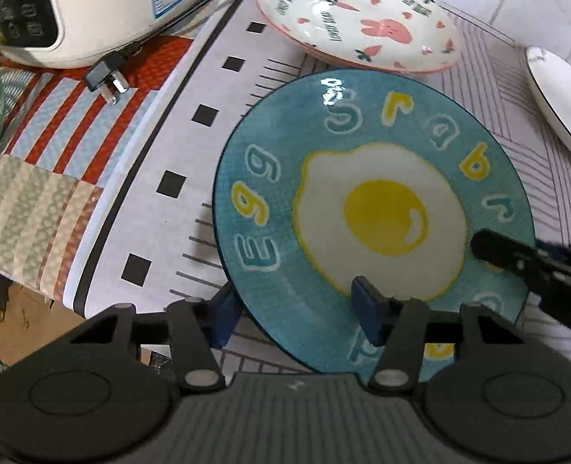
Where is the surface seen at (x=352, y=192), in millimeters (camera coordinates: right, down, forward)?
(41, -24, 192)

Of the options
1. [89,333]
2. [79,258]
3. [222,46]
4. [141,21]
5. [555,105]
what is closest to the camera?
[89,333]

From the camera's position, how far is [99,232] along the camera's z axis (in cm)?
17.5

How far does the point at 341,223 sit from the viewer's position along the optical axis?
18.4 centimetres

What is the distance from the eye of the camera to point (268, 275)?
0.508ft

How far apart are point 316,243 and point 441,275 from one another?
0.08 metres

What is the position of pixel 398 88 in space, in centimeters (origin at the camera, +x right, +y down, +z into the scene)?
(7.9, -10.0, 20.1)

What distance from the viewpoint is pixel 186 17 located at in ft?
0.81

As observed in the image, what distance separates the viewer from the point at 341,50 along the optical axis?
0.800ft

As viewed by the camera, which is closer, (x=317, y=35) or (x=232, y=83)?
(x=232, y=83)

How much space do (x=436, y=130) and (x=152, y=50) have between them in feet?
0.80

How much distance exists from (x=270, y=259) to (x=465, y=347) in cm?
10.6

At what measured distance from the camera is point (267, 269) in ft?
0.51

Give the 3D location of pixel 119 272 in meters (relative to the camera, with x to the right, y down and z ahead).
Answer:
(-0.096, 0.024, 0.168)

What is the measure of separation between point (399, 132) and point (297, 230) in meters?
0.10

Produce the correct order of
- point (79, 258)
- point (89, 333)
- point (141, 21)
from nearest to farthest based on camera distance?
point (89, 333), point (79, 258), point (141, 21)

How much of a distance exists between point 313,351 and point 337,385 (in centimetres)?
7.9

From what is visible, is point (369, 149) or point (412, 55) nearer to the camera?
point (369, 149)

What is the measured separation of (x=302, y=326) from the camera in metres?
0.14

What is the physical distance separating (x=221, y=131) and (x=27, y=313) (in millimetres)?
1117

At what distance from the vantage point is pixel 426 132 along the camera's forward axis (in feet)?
0.67

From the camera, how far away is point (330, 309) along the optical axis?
15.8cm

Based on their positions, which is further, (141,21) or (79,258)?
(141,21)
